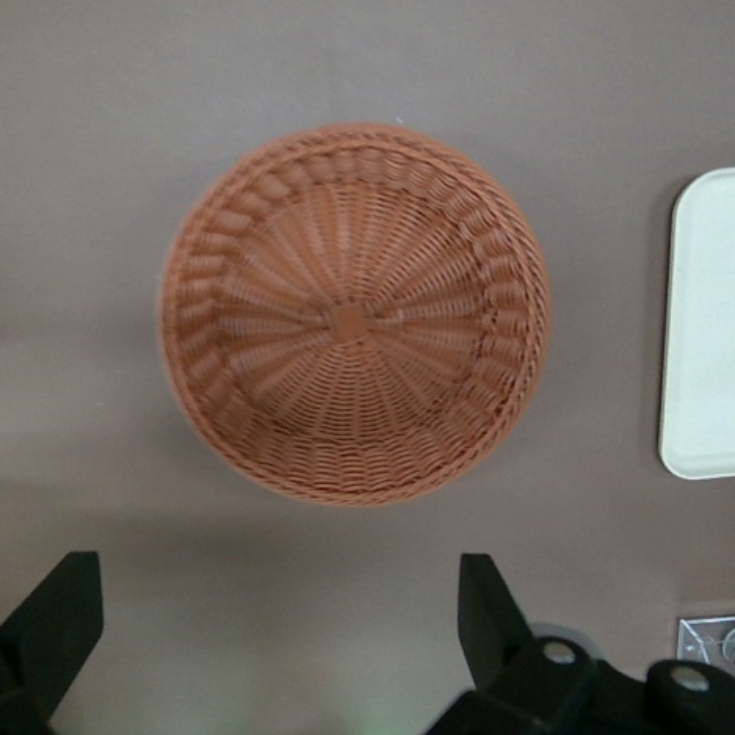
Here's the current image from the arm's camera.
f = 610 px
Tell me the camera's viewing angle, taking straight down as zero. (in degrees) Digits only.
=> 17
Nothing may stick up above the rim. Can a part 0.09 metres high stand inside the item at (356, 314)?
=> no
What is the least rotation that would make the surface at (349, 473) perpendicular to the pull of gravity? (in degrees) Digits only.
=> 55
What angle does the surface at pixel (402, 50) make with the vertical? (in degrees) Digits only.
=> 90
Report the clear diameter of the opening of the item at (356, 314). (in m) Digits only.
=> 0.27
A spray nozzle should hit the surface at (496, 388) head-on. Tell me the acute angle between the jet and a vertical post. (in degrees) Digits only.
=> 58
